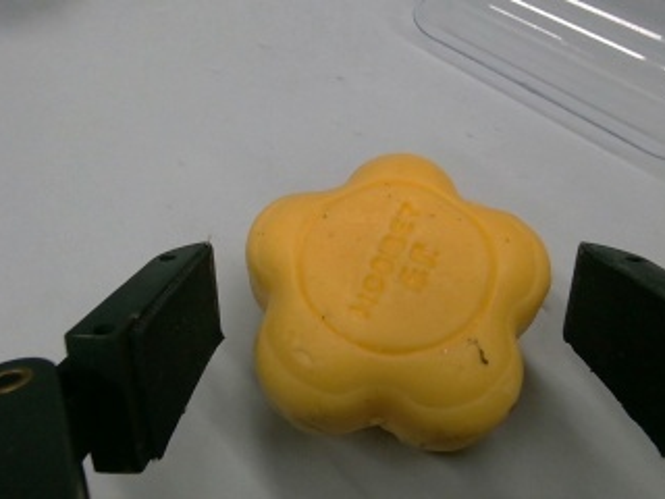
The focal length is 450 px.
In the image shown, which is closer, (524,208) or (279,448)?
(279,448)

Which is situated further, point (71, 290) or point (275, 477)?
point (71, 290)

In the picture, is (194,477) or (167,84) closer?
(194,477)

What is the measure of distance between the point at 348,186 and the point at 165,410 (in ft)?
0.18

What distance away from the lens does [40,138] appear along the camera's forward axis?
6.27 inches

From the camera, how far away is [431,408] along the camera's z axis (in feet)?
0.25

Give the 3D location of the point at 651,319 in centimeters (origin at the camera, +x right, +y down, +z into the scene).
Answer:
(5.2, 1.1, 7.1)

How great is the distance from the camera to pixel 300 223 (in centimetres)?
9.3

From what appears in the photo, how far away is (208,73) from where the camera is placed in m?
0.17

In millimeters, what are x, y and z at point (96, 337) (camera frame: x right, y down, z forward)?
(-32, 12, 62)

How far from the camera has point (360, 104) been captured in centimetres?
16.0

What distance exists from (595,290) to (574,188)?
6.3 cm

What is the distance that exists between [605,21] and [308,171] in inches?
5.54

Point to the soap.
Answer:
(395, 302)

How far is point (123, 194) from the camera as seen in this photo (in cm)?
14.4

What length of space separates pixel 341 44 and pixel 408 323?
5.36 inches

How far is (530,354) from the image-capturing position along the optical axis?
110 mm

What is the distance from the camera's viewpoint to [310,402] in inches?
3.12
